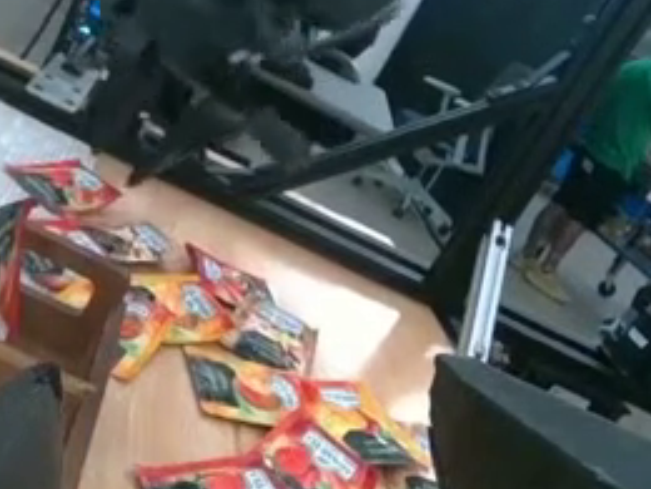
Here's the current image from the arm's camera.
Less than 0.3 m from the camera: is that where the surface at (249,467) is?
[1] No
[2] Yes
Answer:
[1] No
Less than 2 m from the camera: is that where the surface at (88,81) is?
[1] Yes
[2] No
Answer:
[1] Yes
Less than 2 m from the camera: is that where the surface at (567,81) is?
[1] No
[2] Yes
Answer:
[2] Yes
Less than 1 m from the camera: is that where the surface at (229,309) is?
[1] No
[2] Yes
Answer:
[2] Yes
Less than 1 m from the camera: is that where the surface at (204,136) is?
[1] Yes
[2] No
Answer:
[1] Yes
Less than 2 m from the camera: is that where the surface at (449,31) is?
[1] Yes
[2] No
Answer:
[2] No
Give the 3D distance separating the surface at (229,309) and the surface at (534,166).
[1] 0.368 m
[2] 0.218 m
[3] 0.129 m
Answer:
[1] 0.368 m
Please report the distance between the lens and the surface at (534,166).
[1] 0.794 m
[2] 0.408 m
[3] 0.209 m
[4] 1.547 m
Answer:
[1] 0.794 m
